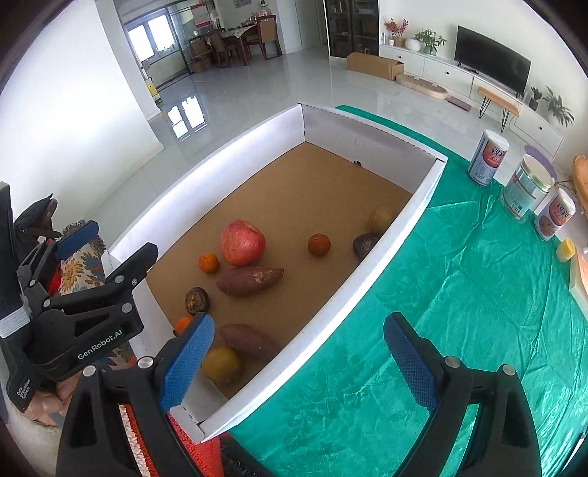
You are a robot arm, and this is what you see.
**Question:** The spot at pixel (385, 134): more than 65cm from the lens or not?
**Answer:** no

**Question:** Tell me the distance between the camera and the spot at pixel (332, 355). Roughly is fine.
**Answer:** 26cm

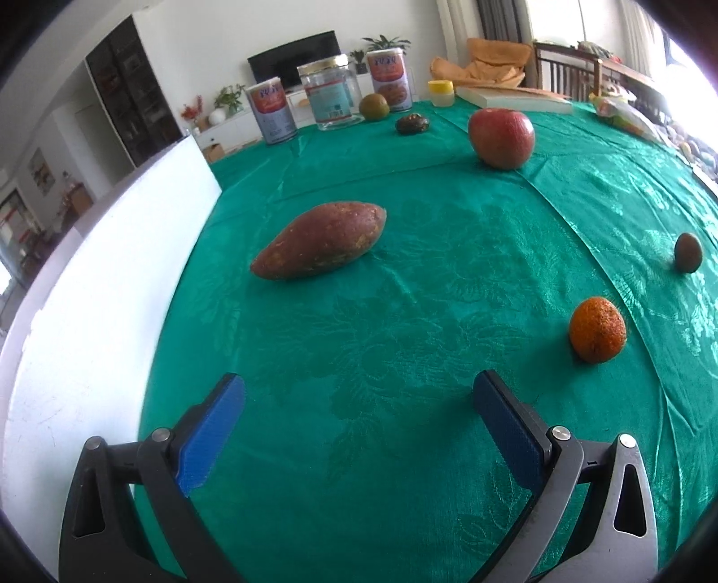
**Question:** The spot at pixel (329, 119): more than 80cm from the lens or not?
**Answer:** no

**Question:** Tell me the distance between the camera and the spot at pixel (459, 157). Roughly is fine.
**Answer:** 24cm

